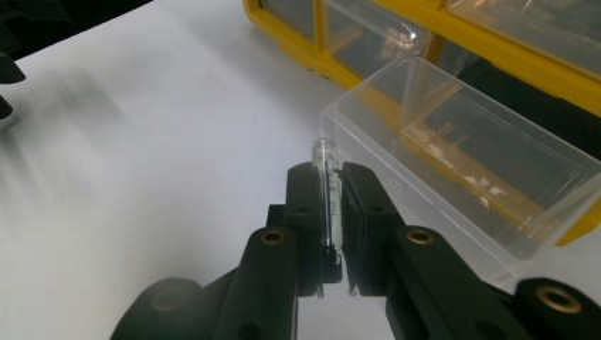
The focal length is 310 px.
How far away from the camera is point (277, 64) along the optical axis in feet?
1.16

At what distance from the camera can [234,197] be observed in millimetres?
266

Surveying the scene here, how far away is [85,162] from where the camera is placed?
1.006ft

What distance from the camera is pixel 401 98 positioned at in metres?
0.22

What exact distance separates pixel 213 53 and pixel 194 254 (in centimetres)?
25.1

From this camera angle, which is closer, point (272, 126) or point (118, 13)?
point (272, 126)

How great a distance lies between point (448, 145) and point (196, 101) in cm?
25.4

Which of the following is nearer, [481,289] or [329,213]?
[481,289]

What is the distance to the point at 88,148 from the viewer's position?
31.7cm

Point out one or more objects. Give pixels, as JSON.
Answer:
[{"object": "pulled-out clear drawer", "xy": [468, 155]}]

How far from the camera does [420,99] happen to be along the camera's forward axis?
0.21 m

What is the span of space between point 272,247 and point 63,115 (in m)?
0.39

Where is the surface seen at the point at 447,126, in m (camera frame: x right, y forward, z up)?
(0.102, 0.212, 0.030)

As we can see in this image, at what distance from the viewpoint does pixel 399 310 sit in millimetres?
69

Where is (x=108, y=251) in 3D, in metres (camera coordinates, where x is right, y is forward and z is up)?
(-0.158, 0.253, -0.067)

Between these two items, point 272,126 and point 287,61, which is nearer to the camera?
point 272,126

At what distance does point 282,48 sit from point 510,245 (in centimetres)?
29.3

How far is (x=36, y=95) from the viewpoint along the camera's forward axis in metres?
0.37
